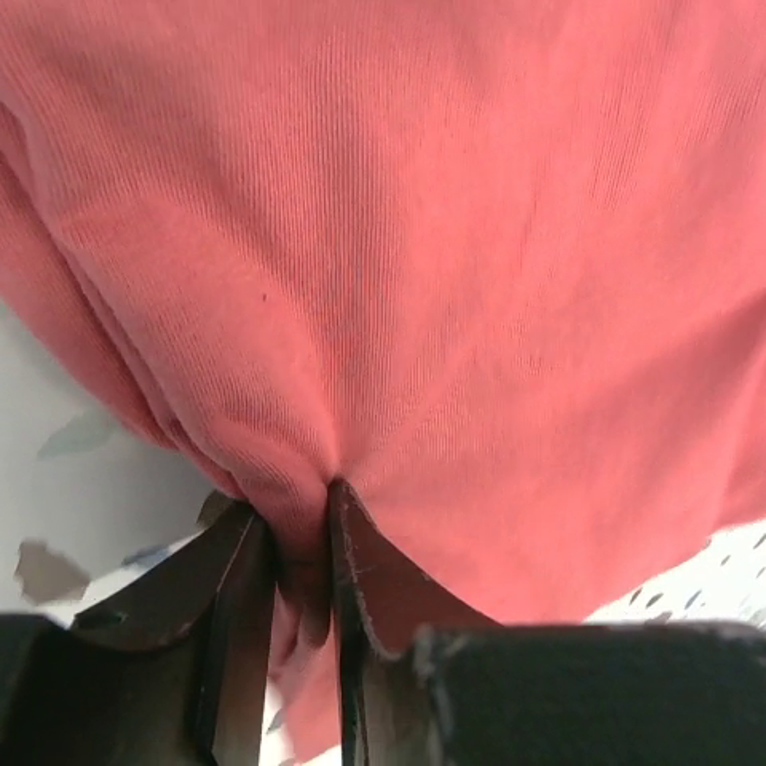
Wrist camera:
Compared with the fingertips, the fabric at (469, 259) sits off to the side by 3.3 centimetres to the right.
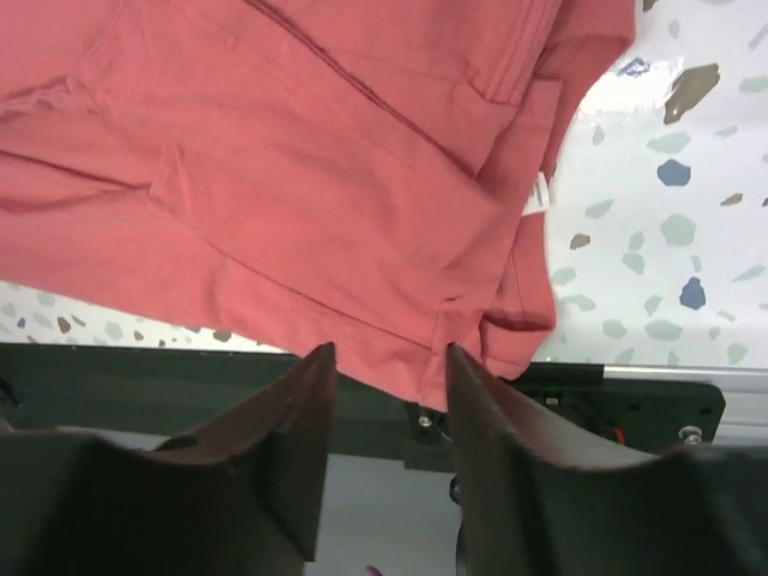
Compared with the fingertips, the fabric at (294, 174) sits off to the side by 5.4 centimetres to the left.
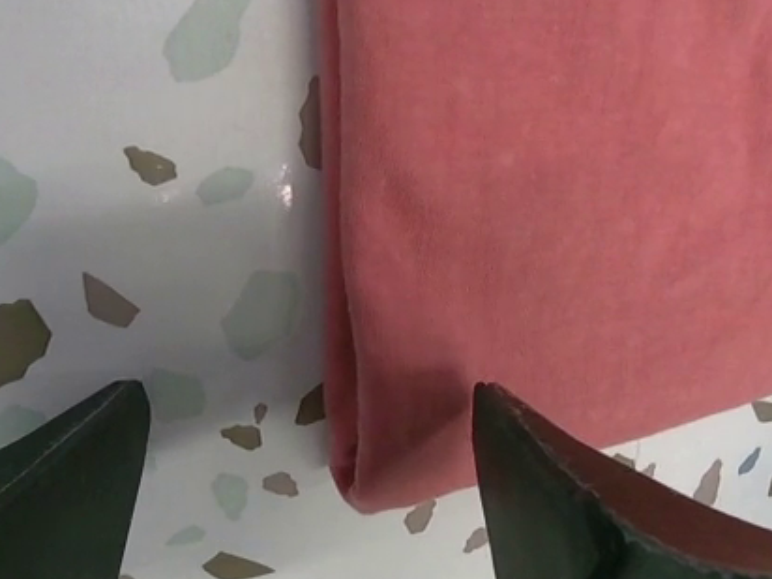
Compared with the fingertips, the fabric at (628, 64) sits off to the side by 7.3 centimetres to the right.
